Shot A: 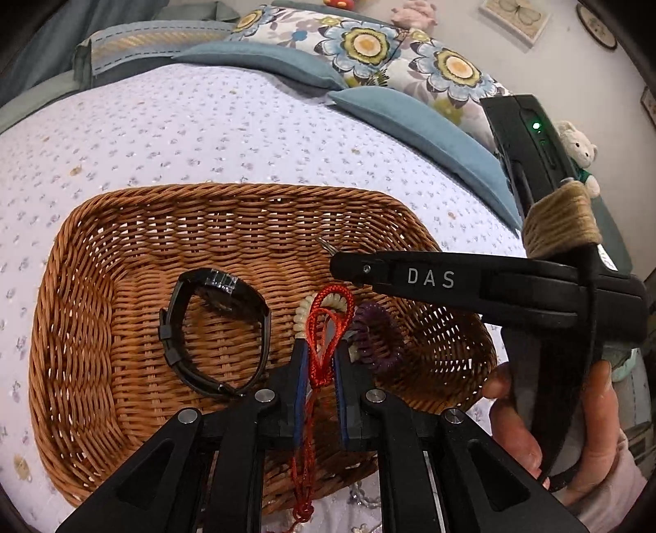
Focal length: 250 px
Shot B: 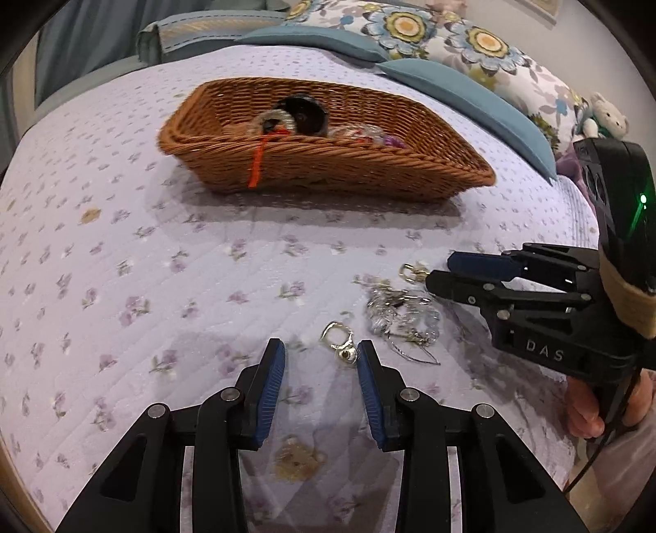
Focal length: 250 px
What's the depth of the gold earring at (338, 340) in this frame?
13.2cm
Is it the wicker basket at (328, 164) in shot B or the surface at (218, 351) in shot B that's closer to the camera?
the surface at (218, 351) in shot B
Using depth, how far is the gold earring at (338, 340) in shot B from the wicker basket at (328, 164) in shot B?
11.4cm
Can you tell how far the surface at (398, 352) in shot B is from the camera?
13.3cm
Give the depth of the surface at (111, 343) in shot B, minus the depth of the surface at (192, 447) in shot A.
4.6cm
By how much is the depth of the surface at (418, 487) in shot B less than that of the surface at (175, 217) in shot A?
11.1cm
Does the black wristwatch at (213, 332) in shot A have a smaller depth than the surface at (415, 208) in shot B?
yes
